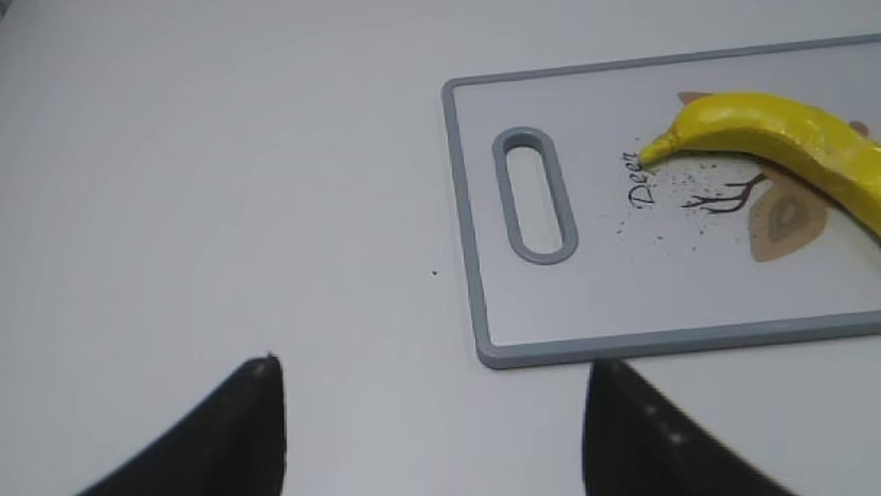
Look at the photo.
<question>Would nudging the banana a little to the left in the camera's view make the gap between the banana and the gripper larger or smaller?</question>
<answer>Smaller</answer>
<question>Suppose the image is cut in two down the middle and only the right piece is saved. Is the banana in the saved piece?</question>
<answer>Yes</answer>
